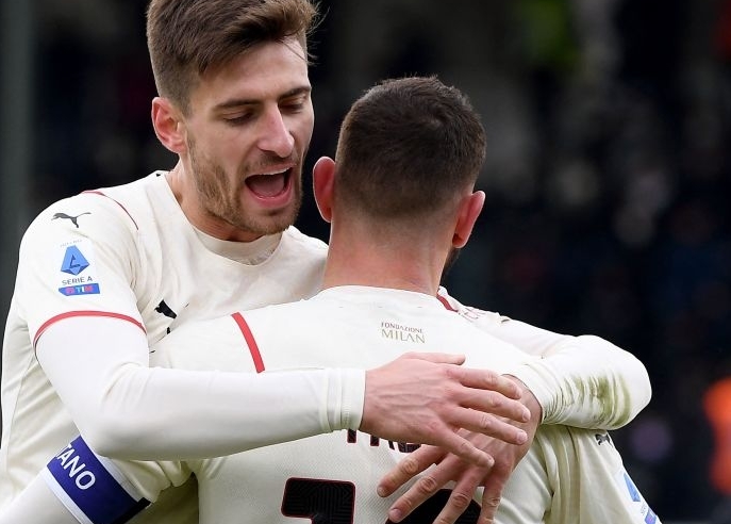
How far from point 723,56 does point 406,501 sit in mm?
23545

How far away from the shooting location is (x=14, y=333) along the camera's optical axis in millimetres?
6154

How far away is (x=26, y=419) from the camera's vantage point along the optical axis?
6103 millimetres

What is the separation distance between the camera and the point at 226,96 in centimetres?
605

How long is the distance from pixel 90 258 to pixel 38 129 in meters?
23.0

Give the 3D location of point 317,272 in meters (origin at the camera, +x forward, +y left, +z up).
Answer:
(6.41, 0.09, -0.02)

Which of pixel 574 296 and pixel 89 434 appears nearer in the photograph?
pixel 89 434

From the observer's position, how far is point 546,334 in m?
6.32

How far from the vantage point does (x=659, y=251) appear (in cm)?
2552

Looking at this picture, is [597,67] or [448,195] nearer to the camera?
[448,195]

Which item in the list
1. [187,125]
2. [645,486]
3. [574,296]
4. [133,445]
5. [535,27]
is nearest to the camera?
[133,445]

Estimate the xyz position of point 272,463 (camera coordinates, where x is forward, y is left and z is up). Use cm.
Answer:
(543, 14, -32)

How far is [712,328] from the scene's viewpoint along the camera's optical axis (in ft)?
80.8

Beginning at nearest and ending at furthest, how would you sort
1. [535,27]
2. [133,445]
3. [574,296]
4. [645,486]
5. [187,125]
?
[133,445] → [187,125] → [645,486] → [574,296] → [535,27]

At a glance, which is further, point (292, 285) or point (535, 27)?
point (535, 27)

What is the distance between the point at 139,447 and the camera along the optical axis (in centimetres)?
520

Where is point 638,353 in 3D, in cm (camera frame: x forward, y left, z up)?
(2491, -196, -65)

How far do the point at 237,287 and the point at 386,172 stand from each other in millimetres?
651

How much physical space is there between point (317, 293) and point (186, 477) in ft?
1.89

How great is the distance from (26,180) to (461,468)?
61.3ft

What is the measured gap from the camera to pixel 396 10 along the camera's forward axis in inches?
1308

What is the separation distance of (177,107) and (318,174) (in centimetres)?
49

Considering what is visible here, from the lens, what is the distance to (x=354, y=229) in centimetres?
572
